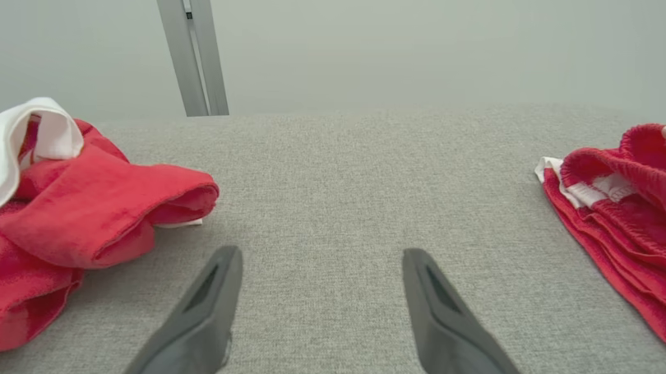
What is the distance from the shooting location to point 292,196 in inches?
10.98

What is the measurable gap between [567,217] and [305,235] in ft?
0.53

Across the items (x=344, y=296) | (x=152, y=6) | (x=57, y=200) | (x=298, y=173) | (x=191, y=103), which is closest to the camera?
(x=57, y=200)

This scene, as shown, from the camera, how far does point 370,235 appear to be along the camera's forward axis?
0.24 m

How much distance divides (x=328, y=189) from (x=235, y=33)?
47.6 cm

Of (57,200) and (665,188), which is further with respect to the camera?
(665,188)

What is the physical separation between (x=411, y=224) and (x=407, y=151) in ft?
0.32

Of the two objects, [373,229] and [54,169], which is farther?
[373,229]

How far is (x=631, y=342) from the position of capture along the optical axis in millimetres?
189

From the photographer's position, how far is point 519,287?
21.5cm

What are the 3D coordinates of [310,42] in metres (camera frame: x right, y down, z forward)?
(-0.038, -0.234, 0.681)

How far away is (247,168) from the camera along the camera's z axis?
311 millimetres

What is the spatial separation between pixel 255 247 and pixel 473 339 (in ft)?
0.57

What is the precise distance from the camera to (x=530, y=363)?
0.587ft

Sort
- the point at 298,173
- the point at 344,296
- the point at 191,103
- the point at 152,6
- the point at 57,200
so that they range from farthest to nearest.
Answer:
the point at 191,103 > the point at 152,6 > the point at 298,173 > the point at 344,296 > the point at 57,200

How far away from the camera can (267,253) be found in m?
0.23

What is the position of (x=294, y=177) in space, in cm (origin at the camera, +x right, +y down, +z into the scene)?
(-2.8, -0.7, 30.0)

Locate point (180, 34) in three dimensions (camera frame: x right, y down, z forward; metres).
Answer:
(-0.244, -0.244, 0.654)

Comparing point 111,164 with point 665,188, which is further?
point 665,188

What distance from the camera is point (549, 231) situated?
9.98 inches

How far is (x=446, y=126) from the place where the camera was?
15.13 inches

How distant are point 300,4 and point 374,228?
50.9 centimetres

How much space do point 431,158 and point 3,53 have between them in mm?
714
